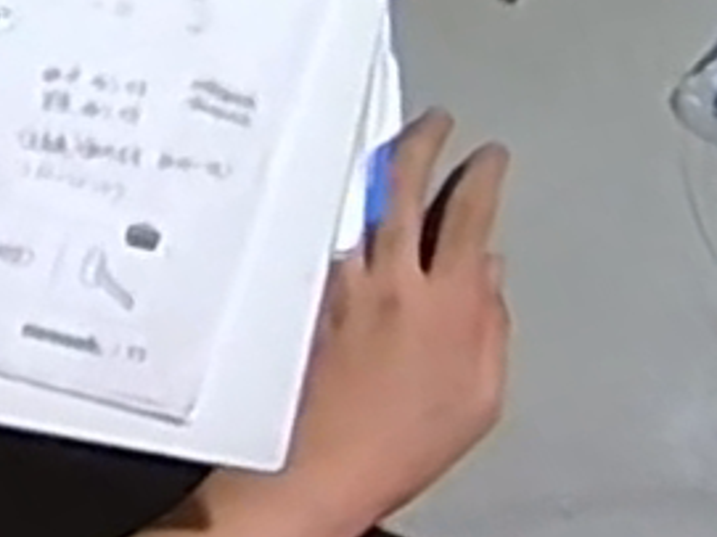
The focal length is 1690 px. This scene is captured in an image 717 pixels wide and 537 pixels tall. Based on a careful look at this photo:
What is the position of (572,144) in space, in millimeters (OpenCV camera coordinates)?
(93, -54, 733)

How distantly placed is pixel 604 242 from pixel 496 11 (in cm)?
11.4

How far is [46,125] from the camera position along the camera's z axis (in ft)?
1.945

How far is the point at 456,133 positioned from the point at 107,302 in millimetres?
211

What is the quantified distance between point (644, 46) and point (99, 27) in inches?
10.41

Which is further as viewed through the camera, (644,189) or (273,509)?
(644,189)

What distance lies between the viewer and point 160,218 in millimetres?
583

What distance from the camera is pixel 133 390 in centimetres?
56.9

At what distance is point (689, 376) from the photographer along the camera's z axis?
2.311 ft

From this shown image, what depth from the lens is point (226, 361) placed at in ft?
1.876

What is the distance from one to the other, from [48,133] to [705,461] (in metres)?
0.299

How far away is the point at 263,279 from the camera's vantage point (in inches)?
22.80

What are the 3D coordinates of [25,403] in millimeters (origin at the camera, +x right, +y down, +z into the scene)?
(-110, 44, 571)

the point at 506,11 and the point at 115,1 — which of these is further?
the point at 506,11

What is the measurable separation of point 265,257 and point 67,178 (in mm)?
73

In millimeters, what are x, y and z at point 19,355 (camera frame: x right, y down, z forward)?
(-112, 29, 572)

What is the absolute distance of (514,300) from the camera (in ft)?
2.326

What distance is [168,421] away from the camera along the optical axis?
0.567 metres

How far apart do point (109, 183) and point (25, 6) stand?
7.3 centimetres

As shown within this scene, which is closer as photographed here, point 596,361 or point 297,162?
point 297,162

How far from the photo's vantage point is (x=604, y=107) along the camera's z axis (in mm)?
742
